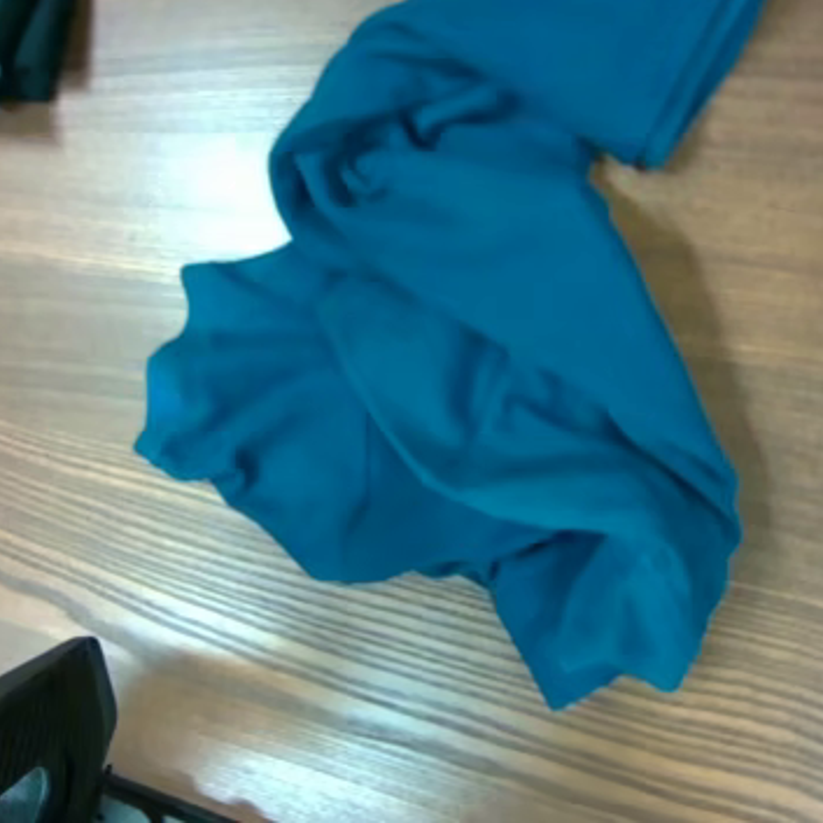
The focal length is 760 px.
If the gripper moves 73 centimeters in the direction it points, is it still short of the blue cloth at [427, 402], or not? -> no
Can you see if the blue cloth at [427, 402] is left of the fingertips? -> yes
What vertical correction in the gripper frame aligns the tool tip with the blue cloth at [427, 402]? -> 10.6 centimeters down
